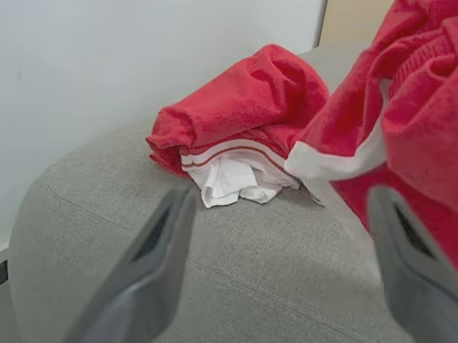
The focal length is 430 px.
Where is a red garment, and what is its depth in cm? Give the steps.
Pixel: (244, 115)
Edges: (213, 79), (262, 160)
Size in pixels = sqrt((262 - 213)^2 + (160 - 79)^2) = 95 px
True size: about 9.5 cm
Distance = focal length * true size / size in pixels = 430 * 9.5 / 95 = 43.0 cm
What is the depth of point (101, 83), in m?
0.760
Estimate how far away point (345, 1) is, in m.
1.457
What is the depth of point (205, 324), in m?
0.357
